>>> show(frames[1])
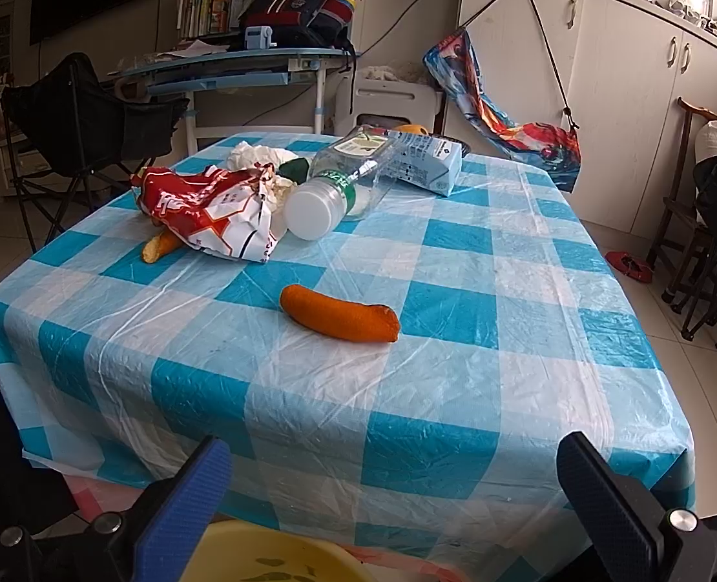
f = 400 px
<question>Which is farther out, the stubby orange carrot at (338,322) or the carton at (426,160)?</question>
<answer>That would be the carton.</answer>
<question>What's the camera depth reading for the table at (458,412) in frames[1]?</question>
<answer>Estimated at 16.1 cm.</answer>
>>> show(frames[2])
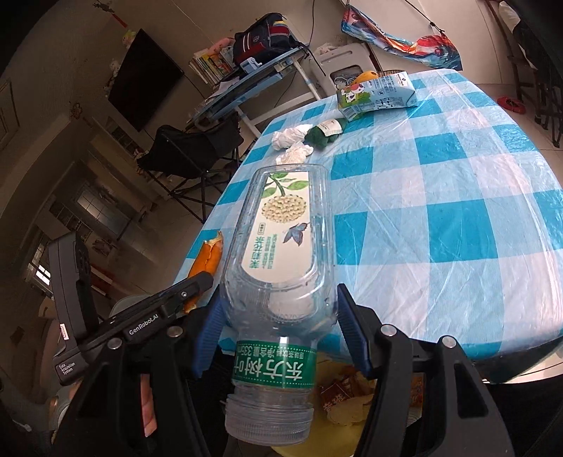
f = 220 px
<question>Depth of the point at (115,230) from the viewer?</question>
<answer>Somewhere near 376.4 cm.</answer>
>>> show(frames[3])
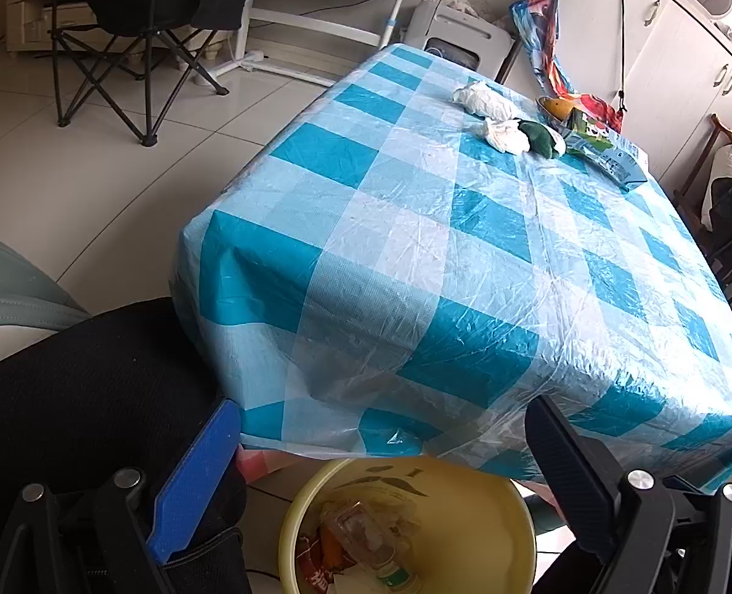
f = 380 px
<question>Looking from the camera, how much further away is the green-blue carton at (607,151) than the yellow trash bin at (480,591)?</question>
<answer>By about 6.1 cm.</answer>
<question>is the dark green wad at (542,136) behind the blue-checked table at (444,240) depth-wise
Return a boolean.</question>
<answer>True</answer>
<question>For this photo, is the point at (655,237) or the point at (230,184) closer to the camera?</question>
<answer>The point at (230,184).</answer>
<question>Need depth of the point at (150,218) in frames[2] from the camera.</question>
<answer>Its depth is about 315.0 cm.</answer>
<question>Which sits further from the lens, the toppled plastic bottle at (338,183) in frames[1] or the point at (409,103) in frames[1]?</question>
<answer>The point at (409,103) in frames[1] lies farther out.</answer>
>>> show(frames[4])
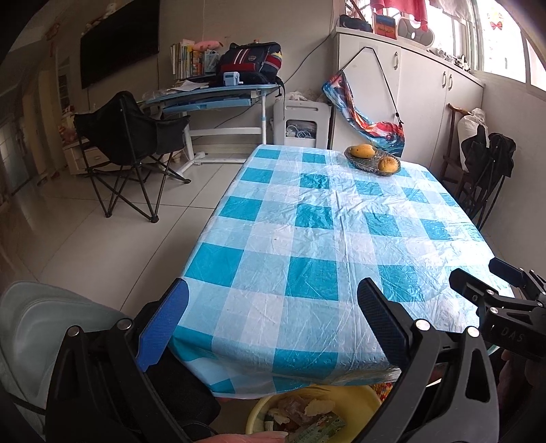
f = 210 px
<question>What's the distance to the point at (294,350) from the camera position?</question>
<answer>The point at (294,350) sits about 15.2 cm away.</answer>
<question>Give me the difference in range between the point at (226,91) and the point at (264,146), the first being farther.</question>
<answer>It's 43.9 cm farther away.</answer>
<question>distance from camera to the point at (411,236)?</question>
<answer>Depth: 26.3 cm.</answer>
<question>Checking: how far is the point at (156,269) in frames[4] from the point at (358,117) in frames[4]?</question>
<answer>That's roughly 131.2 cm.</answer>
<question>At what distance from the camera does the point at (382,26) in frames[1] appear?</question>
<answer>That's 133.0 cm.</answer>
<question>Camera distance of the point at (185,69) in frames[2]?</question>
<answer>Approximately 133.4 cm.</answer>
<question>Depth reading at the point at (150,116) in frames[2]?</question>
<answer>The depth is 189.2 cm.</answer>
